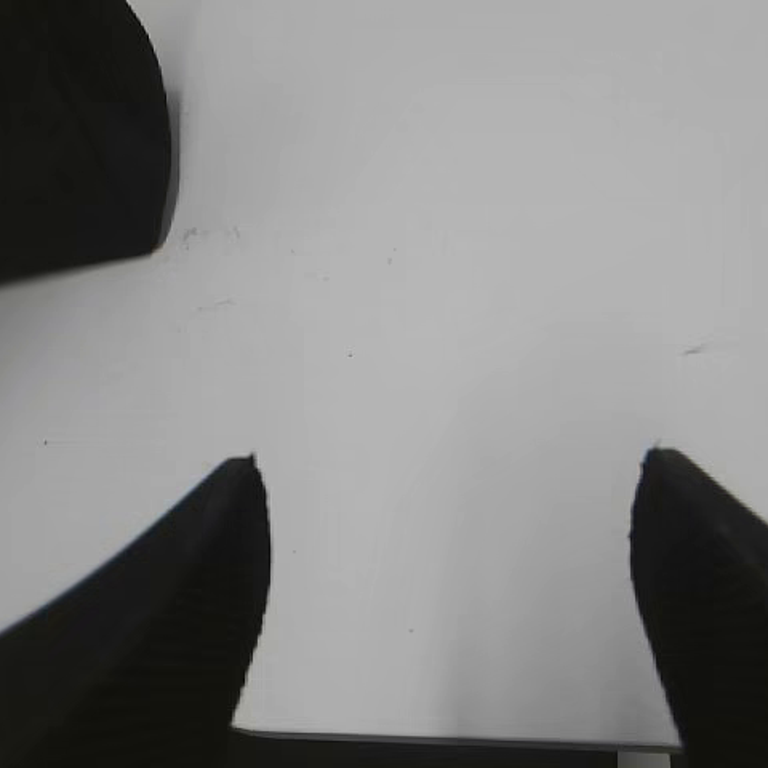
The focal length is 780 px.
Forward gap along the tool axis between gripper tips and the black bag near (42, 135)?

Approx. 30.4 cm.

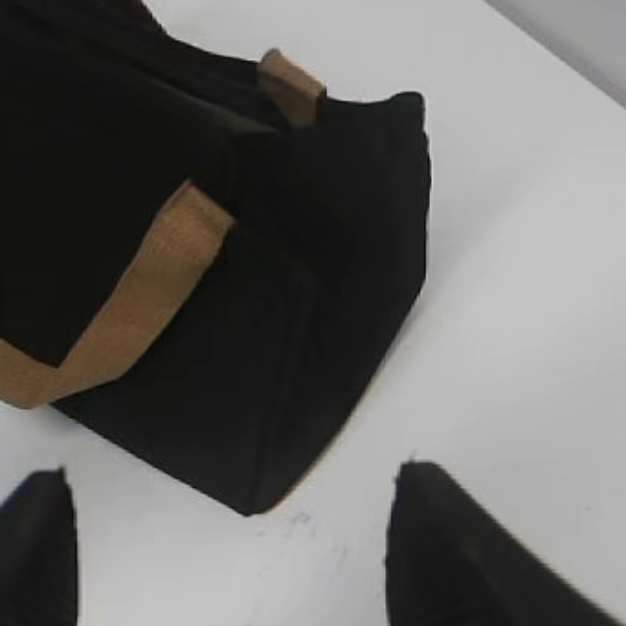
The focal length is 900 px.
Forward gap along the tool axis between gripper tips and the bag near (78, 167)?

Approx. 22.8 cm.

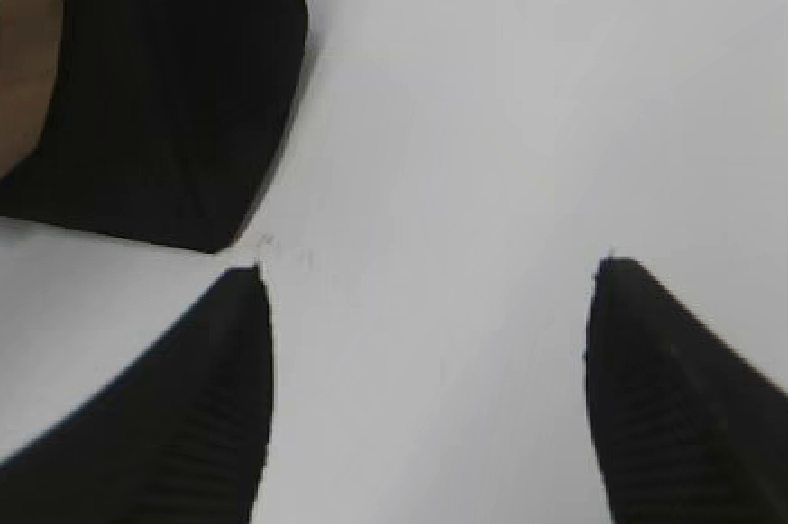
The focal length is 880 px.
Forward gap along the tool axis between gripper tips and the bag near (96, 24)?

Approx. 25.6 cm.

